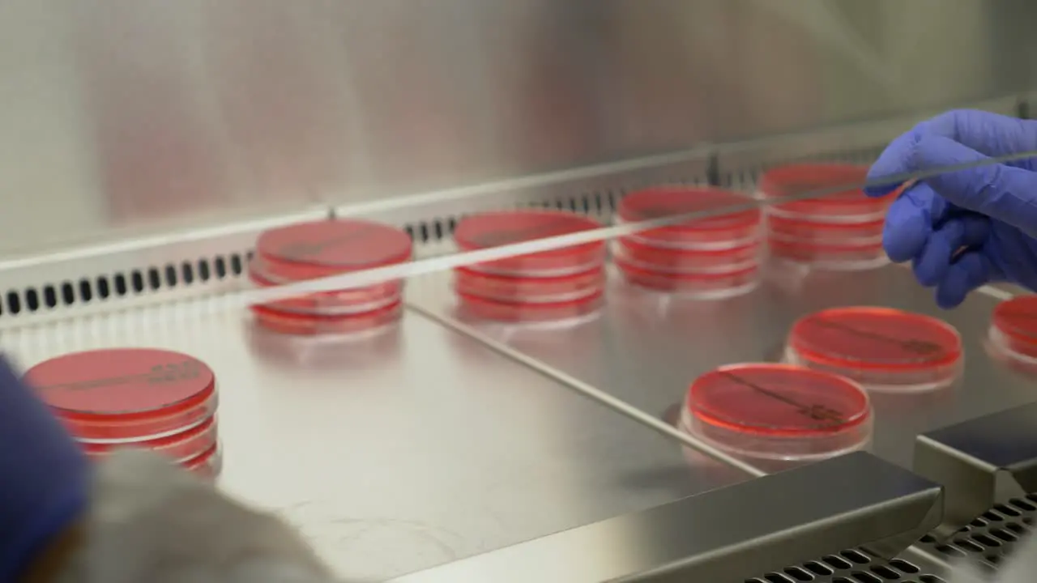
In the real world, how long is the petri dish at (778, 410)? 93 mm
